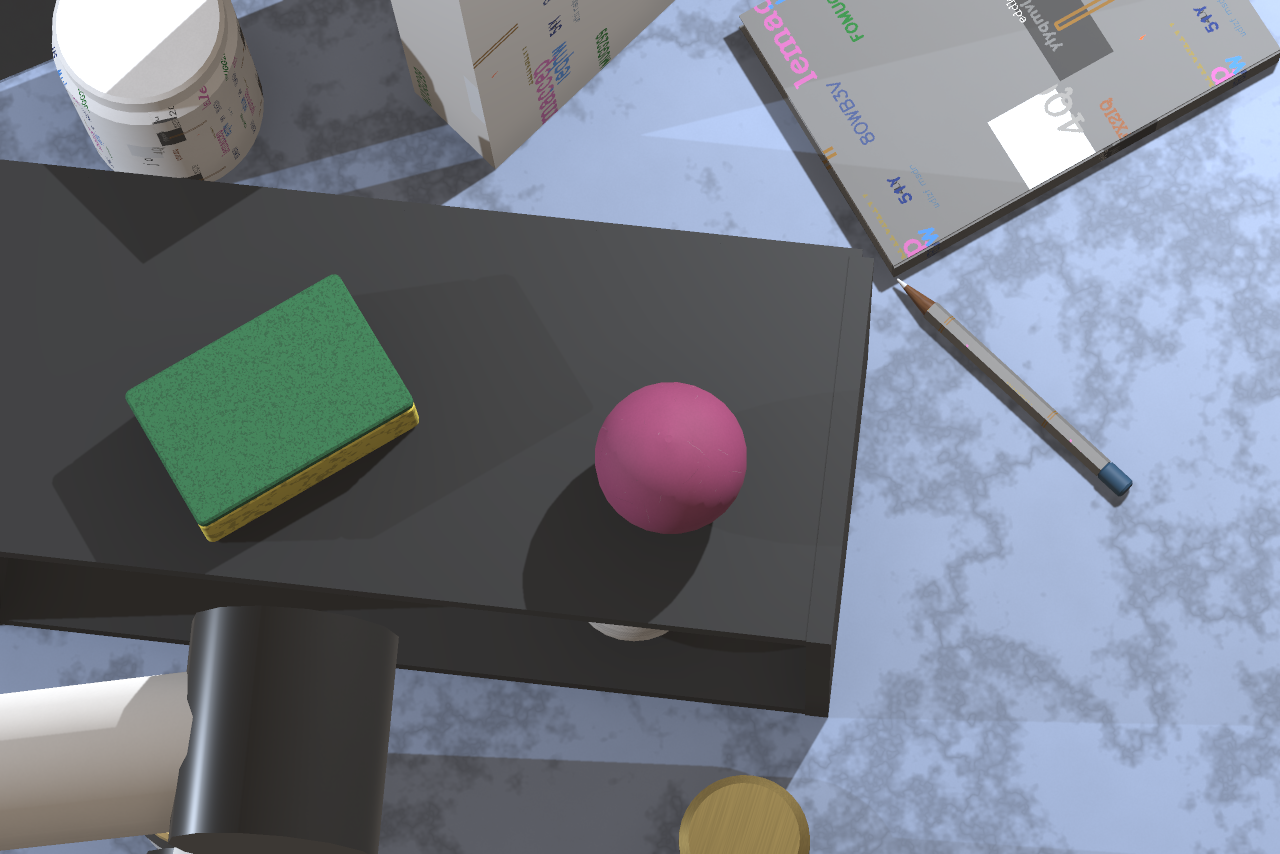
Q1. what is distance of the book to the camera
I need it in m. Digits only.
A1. 1.88

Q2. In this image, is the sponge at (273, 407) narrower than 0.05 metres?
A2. Nope

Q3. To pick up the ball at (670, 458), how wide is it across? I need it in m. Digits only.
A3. 0.06

